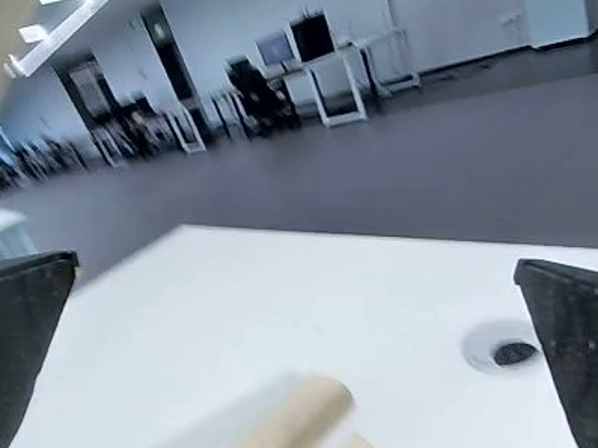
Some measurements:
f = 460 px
depth of the spot at pixel (x=265, y=414)
A rough figure will do. Spell it out.
Three hundred thirty-five millimetres.
Which one's further back, the spot at pixel (x=410, y=257) or the spot at pixel (x=466, y=377)?
The spot at pixel (x=410, y=257).
Say the depth of the spot at pixel (x=5, y=376). A rough figure will do. Spell it out.
Seventy-four millimetres.
What margin of depth does the spot at pixel (x=496, y=397) have over the spot at pixel (x=8, y=320)? A rough figure will do. Spell it out.
Two hundred three millimetres.
Give me the range from the camera to the spot at pixel (x=295, y=403). A rough figure will do. Spell it out.
Three hundred fifteen millimetres.
